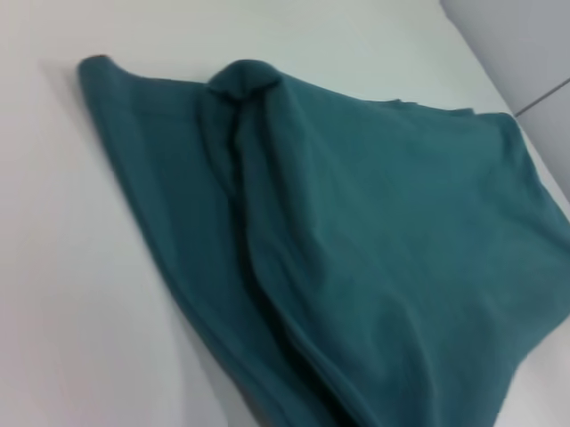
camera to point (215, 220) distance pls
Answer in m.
I'd estimate 0.257 m.
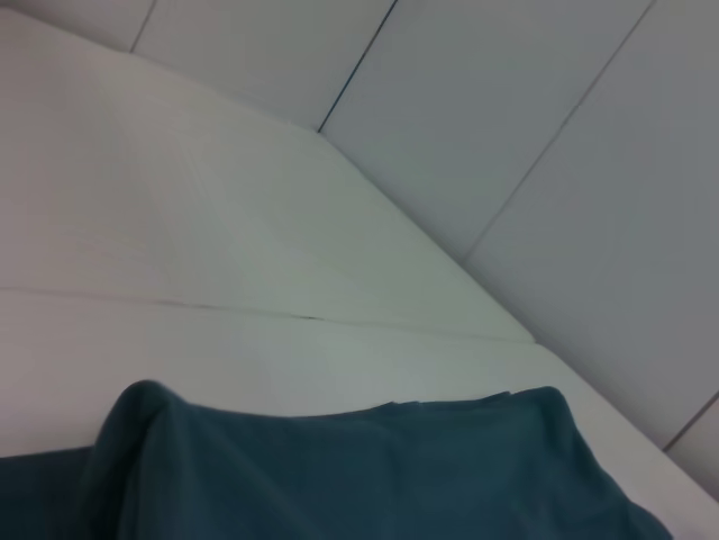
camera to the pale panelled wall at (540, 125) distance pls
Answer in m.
I'd estimate 1.028 m.
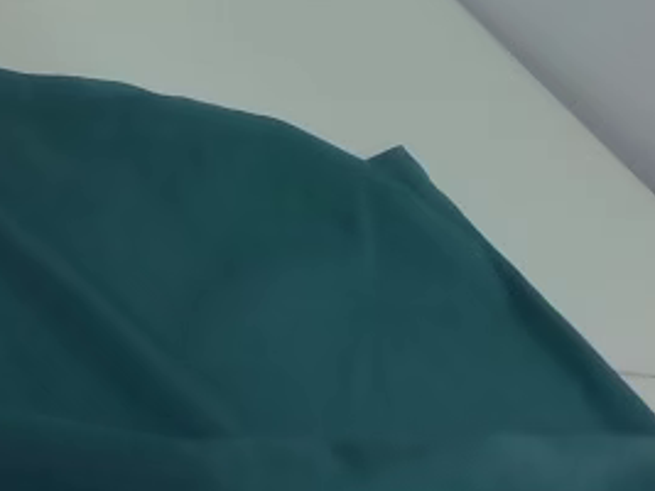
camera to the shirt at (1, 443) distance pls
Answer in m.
I'd estimate 0.384 m.
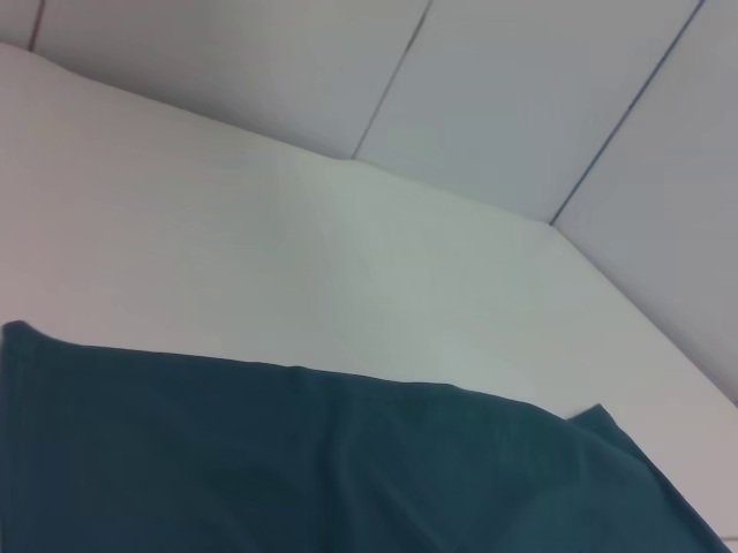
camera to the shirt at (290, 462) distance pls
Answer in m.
I'd estimate 0.405 m.
